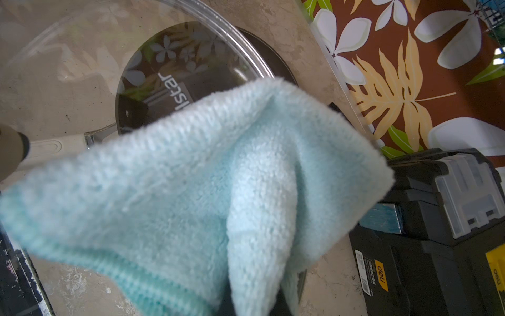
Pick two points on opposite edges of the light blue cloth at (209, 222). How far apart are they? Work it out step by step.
Physical size ≈ 10.0 cm
Endpoints: (95, 271), (378, 151)
Apparent size = √((378 − 95)² + (271 − 151)²) = 307 px
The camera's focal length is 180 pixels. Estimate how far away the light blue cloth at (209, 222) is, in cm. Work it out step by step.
Depth = focal length × physical size / apparent size = 180 × 10.0 / 307 = 5.9 cm
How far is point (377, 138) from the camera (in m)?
0.504
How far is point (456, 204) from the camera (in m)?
0.259
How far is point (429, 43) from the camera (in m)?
0.335
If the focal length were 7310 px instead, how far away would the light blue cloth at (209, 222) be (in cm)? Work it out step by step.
Depth = focal length × physical size / apparent size = 7310 × 10.0 / 307 = 238.1 cm
